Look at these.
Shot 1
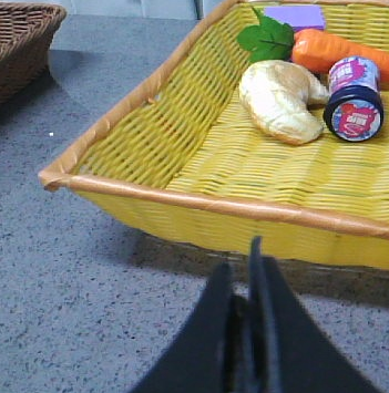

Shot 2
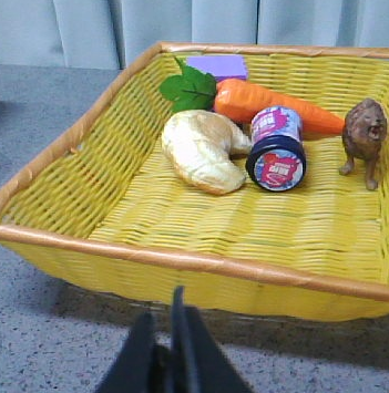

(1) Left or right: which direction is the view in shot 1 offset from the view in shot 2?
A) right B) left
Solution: B
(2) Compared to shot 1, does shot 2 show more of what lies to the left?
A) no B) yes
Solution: A
